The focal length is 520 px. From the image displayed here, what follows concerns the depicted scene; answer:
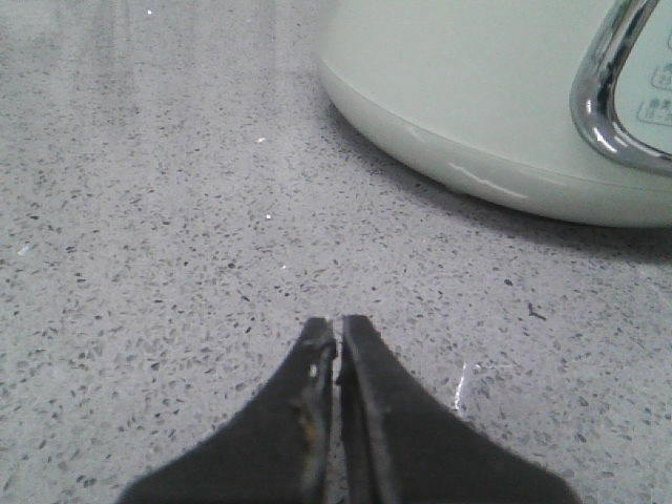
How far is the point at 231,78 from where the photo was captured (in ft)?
1.078

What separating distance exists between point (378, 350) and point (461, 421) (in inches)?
1.00

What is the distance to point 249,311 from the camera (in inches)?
6.90

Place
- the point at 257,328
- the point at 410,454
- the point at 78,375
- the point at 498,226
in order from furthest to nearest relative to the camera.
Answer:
the point at 498,226 → the point at 257,328 → the point at 78,375 → the point at 410,454

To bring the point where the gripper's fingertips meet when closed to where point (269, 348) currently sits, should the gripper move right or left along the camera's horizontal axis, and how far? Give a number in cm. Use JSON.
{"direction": "left", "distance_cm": 2.1}

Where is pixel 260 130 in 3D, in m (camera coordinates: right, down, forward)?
(-0.040, -0.054, 0.277)

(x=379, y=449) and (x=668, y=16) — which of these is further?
(x=668, y=16)

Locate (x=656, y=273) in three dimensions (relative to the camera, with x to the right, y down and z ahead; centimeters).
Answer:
(13.6, 1.8, 22.2)

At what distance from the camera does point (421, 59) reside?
0.191 m

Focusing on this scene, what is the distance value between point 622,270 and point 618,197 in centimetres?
4.3

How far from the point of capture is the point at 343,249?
0.684 feet

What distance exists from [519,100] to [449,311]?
0.078 meters

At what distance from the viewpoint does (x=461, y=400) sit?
15.9 cm

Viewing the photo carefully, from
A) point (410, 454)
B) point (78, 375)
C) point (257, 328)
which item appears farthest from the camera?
point (257, 328)

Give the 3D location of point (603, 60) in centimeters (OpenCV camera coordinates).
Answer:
(8.3, -5.3, 16.3)

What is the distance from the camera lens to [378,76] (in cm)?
20.6

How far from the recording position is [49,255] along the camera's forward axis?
18.4 centimetres

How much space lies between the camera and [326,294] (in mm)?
187

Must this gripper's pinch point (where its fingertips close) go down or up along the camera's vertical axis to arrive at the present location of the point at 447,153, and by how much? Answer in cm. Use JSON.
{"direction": "up", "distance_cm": 6.3}

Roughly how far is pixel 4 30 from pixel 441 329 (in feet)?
1.120

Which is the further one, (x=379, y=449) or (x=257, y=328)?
(x=257, y=328)

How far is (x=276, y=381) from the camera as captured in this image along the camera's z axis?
0.272 ft

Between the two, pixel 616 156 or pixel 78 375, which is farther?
pixel 616 156

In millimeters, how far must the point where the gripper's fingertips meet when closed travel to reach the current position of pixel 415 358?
60

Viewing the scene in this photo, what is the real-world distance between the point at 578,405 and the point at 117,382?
0.139 meters

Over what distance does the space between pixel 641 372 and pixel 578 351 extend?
0.068 feet

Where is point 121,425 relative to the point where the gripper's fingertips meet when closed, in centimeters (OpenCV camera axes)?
(-5.6, 1.8, 2.1)
